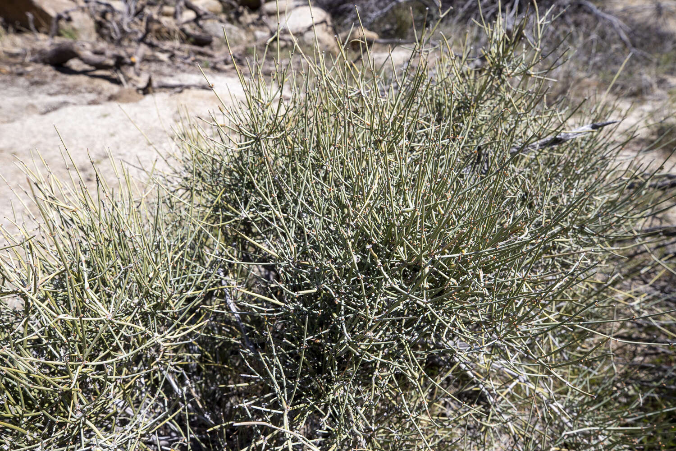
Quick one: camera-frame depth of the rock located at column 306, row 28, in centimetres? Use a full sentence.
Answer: The rock located at column 306, row 28 sits 238 centimetres from the camera.
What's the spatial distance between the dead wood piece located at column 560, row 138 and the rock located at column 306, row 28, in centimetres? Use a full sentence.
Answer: The actual distance between the dead wood piece located at column 560, row 138 and the rock located at column 306, row 28 is close to 173 centimetres.
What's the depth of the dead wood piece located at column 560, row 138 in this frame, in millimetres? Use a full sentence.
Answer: The dead wood piece located at column 560, row 138 has a depth from the camera of 941 millimetres.
